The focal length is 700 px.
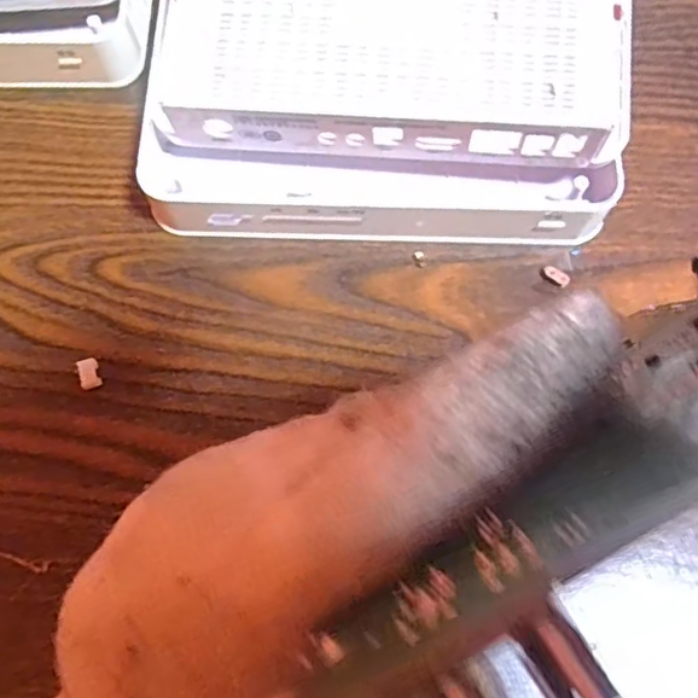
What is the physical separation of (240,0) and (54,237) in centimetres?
11.9

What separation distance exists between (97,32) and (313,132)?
0.350 ft

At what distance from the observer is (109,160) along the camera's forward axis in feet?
0.945

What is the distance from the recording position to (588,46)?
267 mm

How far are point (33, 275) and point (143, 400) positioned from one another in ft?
0.224

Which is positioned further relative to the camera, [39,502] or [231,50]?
[231,50]

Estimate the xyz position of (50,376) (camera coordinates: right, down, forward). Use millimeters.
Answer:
(-110, 10, 258)

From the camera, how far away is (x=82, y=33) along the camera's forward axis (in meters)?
0.284

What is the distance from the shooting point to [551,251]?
0.277 m

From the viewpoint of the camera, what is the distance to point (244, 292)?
10.65 inches

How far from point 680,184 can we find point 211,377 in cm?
20.5

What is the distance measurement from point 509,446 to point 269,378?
0.156m

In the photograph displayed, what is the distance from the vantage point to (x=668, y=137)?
294mm

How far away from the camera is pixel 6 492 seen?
245 millimetres

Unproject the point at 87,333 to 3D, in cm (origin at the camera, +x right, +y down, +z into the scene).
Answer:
(-9.9, -0.6, 26.4)

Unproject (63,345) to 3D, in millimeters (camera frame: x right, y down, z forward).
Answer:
(-107, -1, 262)

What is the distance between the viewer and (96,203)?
282 millimetres

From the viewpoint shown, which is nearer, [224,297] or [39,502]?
[39,502]

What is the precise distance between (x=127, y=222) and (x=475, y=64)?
149 millimetres

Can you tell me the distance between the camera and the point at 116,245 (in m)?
0.276
